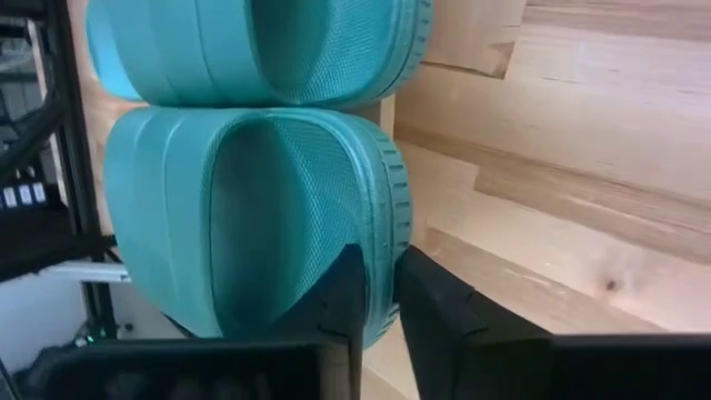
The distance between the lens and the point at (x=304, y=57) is 13 cm.
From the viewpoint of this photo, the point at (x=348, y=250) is 10 cm away.
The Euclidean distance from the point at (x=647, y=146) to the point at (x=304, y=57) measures 14 cm.
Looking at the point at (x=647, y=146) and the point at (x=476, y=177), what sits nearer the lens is the point at (x=647, y=146).
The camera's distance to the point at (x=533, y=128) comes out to 17 cm.
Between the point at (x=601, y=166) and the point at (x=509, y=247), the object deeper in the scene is the point at (x=509, y=247).
